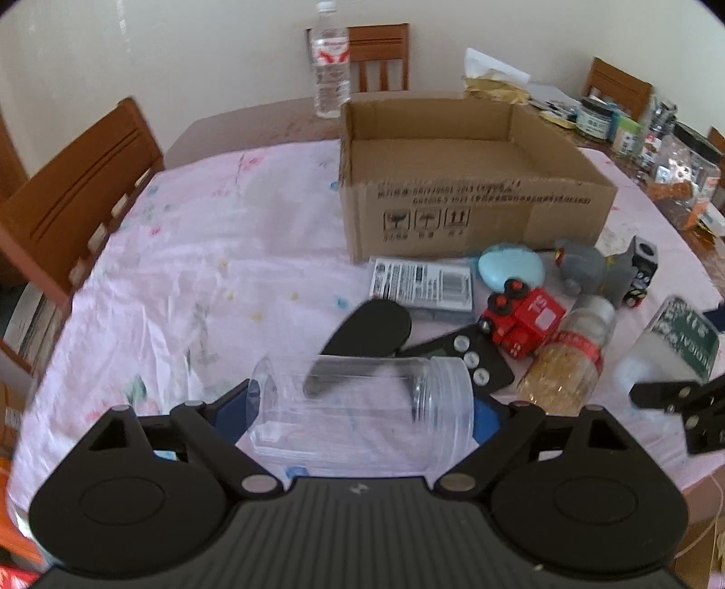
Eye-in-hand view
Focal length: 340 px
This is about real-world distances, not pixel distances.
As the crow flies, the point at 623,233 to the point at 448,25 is 119.2 centimeters.
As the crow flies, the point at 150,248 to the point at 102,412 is 18.8 centimeters.
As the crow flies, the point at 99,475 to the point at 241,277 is 23.6 centimeters.
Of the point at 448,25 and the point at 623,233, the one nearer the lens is the point at 623,233.
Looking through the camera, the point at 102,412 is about 19.4 centimeters away.
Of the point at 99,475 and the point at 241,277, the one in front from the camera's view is the point at 99,475.
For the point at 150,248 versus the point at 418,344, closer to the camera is the point at 418,344.
